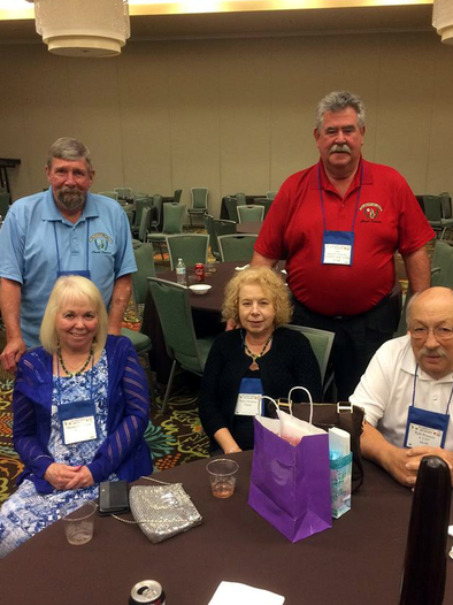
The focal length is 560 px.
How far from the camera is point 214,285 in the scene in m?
4.17

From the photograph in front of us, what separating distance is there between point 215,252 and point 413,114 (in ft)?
21.4

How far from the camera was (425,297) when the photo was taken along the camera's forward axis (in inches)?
68.0

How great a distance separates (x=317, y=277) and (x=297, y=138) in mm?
10689

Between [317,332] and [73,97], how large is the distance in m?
12.3

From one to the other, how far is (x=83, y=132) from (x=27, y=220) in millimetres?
11550

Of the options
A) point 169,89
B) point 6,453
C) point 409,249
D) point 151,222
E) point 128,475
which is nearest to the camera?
point 128,475

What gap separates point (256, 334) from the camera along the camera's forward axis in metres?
2.33

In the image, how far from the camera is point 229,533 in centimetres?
130

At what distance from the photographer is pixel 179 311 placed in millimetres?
3357

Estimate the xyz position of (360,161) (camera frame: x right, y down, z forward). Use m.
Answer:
(0.61, -0.64, 2.53)

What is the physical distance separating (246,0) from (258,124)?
352 centimetres

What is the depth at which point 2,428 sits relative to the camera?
376cm

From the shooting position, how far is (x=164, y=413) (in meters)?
3.91

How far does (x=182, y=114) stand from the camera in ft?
42.0

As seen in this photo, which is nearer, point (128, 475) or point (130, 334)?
point (128, 475)

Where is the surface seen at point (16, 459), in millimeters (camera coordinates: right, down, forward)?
(-1256, 941, 3332)

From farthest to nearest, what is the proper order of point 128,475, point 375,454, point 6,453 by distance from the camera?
1. point 6,453
2. point 128,475
3. point 375,454

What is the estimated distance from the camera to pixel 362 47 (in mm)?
11624

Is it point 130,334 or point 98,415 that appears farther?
point 130,334

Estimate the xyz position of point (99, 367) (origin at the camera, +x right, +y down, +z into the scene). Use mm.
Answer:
(-463, 237, 2031)

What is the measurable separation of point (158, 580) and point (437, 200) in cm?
1025

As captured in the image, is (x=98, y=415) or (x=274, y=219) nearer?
(x=98, y=415)
